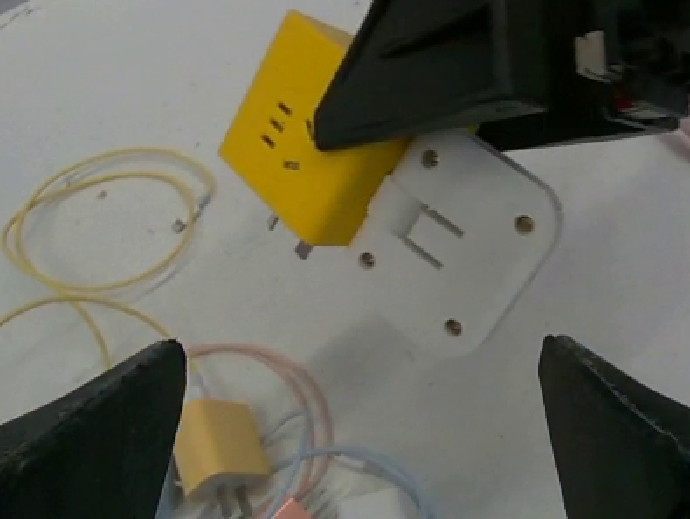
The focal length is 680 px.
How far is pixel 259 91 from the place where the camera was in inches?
9.22

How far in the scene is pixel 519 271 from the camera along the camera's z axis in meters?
0.199

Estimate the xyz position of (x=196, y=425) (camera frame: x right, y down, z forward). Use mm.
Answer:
(-72, 81, 341)

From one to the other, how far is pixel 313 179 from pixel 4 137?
0.363 m

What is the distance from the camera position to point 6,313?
0.427 meters

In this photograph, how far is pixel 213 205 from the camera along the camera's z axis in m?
0.455

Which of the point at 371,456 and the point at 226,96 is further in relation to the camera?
the point at 226,96

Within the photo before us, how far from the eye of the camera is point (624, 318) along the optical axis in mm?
398

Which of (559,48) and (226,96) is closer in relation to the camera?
(559,48)

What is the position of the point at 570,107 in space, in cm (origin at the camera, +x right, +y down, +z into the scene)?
(7.7, -5.2, 22.5)

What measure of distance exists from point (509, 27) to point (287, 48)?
9.9cm

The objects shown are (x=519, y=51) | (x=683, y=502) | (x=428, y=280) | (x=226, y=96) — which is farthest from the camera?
(x=226, y=96)

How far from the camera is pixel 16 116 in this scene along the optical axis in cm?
50.3

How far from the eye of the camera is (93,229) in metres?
0.452

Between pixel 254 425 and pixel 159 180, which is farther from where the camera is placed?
pixel 159 180

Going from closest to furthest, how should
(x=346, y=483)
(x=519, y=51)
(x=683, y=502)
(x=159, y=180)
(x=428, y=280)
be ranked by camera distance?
(x=683, y=502) → (x=519, y=51) → (x=428, y=280) → (x=346, y=483) → (x=159, y=180)

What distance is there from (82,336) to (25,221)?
0.098 metres

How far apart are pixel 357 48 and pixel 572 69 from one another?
3.09 inches

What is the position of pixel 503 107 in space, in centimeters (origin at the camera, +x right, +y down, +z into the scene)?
(3.8, -3.6, 15.8)

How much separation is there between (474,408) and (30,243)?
0.297 meters

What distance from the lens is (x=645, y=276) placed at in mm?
410

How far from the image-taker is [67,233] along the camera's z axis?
45.2 cm

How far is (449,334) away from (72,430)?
5.23 inches
